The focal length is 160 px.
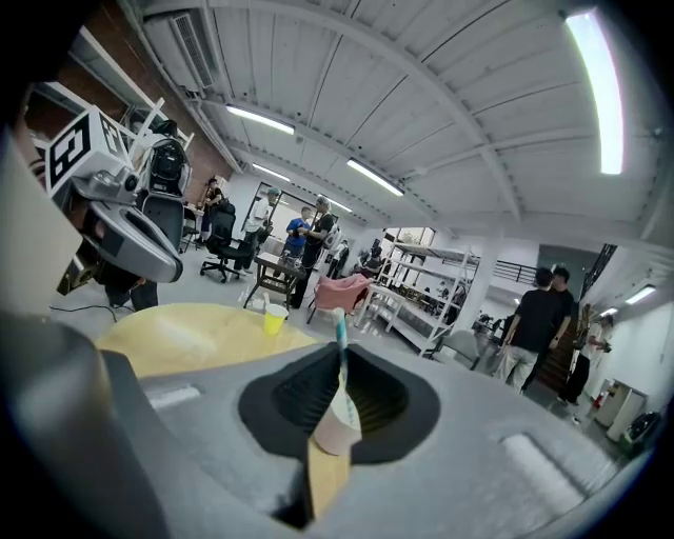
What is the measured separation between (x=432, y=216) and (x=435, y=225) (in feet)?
1.170

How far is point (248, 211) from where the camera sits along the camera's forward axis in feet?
16.618

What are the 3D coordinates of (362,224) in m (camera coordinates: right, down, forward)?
(0.804, -1.432, 5.316)

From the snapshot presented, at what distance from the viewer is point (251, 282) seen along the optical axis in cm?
266.3

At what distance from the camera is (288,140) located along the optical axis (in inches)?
115.21

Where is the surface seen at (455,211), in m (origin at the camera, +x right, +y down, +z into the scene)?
(2.609, -1.250, 3.022)

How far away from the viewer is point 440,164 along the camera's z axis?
198.6 cm

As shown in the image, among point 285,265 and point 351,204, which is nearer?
point 285,265

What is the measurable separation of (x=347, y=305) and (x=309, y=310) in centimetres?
71.7

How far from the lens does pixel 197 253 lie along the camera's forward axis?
8.776 feet

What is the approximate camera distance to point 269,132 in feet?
8.956

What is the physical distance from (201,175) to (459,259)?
22.724ft

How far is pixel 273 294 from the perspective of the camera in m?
2.672

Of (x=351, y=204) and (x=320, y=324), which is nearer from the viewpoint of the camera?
(x=320, y=324)

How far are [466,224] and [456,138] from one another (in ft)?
6.687

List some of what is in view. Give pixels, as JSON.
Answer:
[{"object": "teal-and-white striped straw", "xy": [341, 331]}, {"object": "cup", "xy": [335, 423]}]

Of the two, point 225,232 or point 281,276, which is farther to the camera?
point 281,276

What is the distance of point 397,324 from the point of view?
10.425ft
